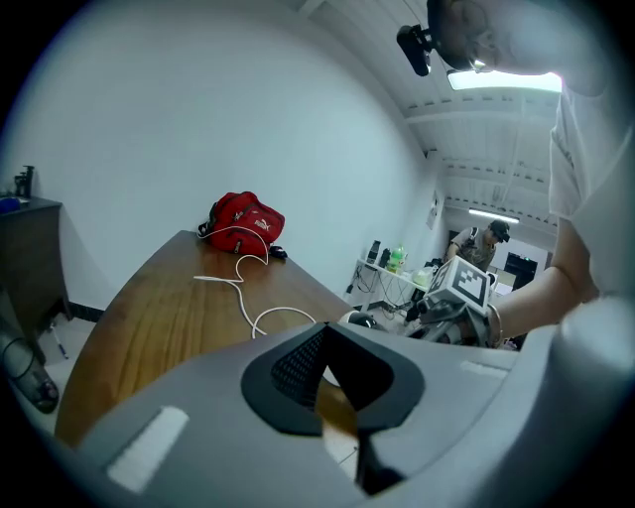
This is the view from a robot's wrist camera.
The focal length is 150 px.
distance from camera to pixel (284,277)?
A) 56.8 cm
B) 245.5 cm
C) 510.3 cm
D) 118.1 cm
A)
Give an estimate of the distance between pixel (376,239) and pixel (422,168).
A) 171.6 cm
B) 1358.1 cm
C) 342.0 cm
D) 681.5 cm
A)
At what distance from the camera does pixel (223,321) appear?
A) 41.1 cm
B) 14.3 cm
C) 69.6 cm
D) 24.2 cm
D)
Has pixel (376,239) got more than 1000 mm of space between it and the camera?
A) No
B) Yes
B)
